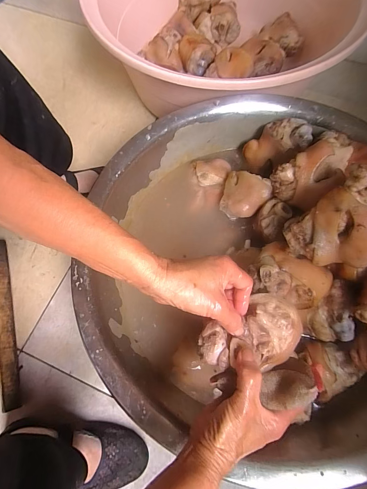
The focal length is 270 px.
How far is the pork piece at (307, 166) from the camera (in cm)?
38.4
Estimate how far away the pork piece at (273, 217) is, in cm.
41.5
